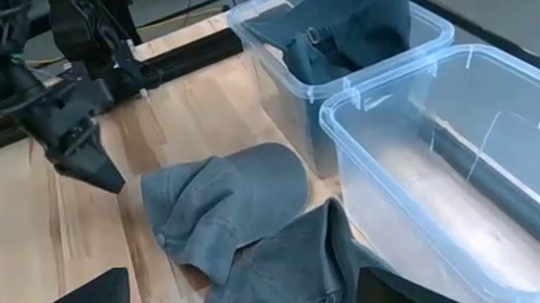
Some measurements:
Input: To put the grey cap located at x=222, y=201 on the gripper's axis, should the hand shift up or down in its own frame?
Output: Down
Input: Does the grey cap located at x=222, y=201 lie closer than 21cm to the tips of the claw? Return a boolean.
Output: False
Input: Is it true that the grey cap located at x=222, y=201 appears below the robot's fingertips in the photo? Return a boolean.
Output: False
